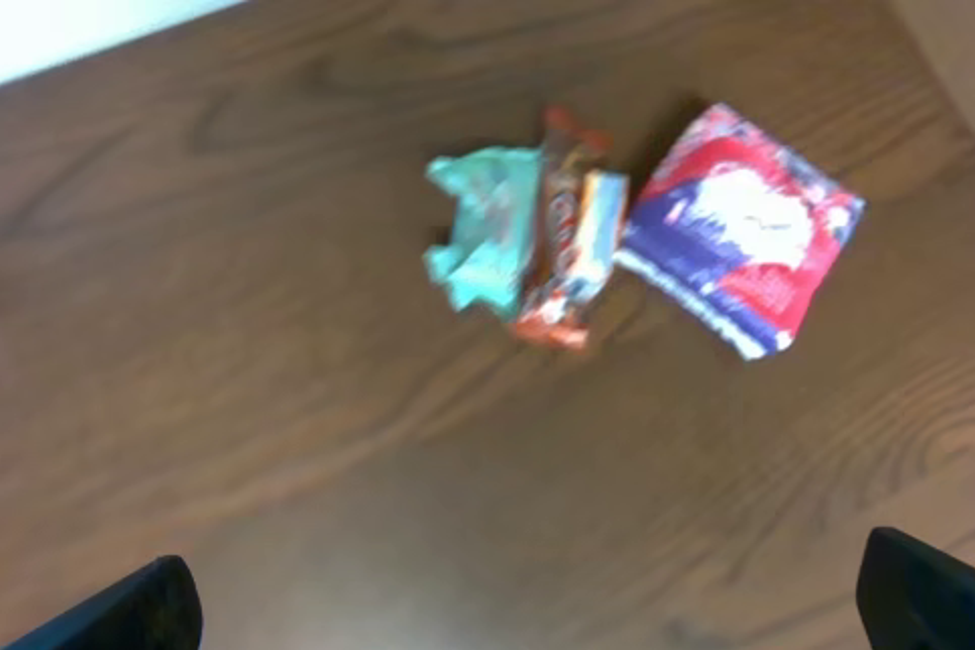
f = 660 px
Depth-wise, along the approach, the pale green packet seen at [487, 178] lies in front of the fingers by 381 mm.
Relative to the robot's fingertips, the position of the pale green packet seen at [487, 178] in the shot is higher.
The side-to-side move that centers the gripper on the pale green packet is 19 mm to the left.
